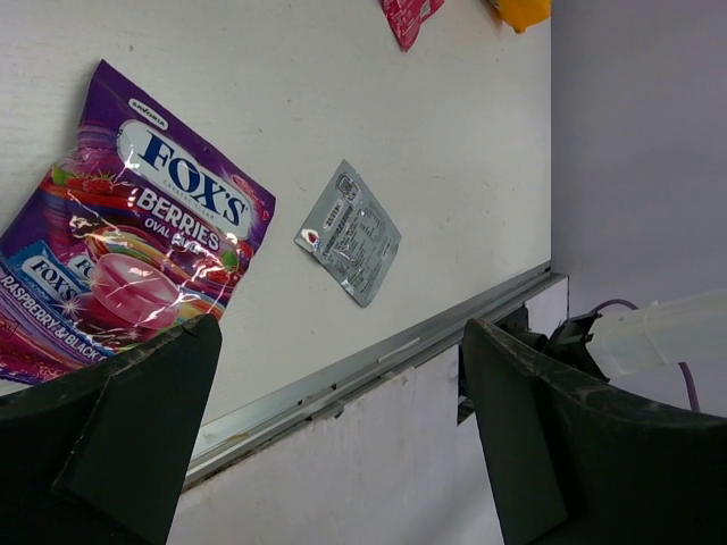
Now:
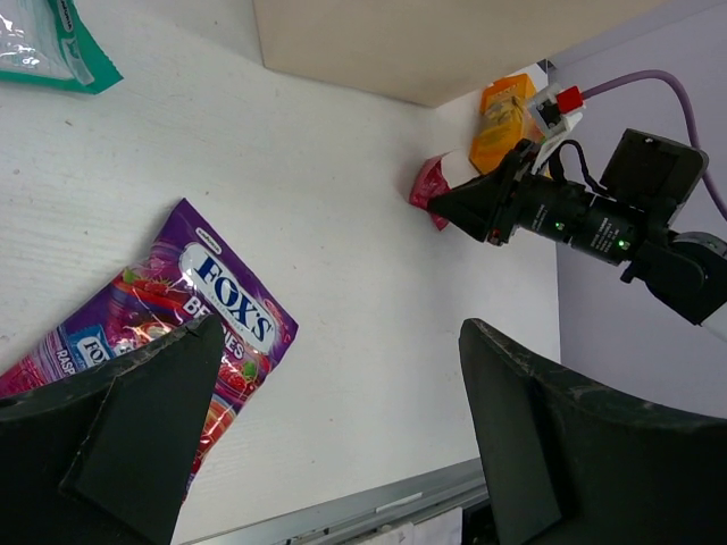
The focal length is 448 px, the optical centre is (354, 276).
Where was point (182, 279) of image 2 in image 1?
[126, 169]
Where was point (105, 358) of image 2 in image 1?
[61, 278]
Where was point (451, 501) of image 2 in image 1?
[448, 339]
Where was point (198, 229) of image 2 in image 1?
[131, 101]
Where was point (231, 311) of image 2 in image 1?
[195, 197]
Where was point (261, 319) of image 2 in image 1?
[232, 200]
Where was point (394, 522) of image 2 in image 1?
[396, 368]
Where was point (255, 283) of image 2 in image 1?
[217, 158]
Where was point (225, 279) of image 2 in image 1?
[180, 161]
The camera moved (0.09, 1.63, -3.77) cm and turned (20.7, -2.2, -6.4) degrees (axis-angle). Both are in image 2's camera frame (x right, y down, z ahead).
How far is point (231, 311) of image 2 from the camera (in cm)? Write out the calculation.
In image 1: (195, 197)
Lens distortion: small
Without the rotation = (195, 197) rotated by (-20.7, 2.2, 6.4) degrees = (215, 344)
Parallax in y = 344 − 311 = 33 px
Pixels from centre = 344 − 276 = 68 px
Depth = (focal length × move down − pixels from centre × move ahead) / parallax = (448 × 1.63 − 68 × (-3.77)) / 33 = (730.24 − (-256.36)) / 33 = 986.6 / 33 = 29.9 cm
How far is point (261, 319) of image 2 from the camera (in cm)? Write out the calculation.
In image 1: (232, 200)
Lens distortion: small
Without the rotation = (232, 200) rotated by (-20.7, 2.2, 6.4) degrees = (251, 351)
Parallax in y = 351 − 319 = 32 px
Pixels from centre = 351 − 276 = 75 px
Depth = (focal length × move down − pixels from centre × move ahead) / parallax = (448 × 1.63 − 75 × (-3.77)) / 32 = (730.24 − (-282.75)) / 32 = 1012.99 / 32 = 31.7 cm
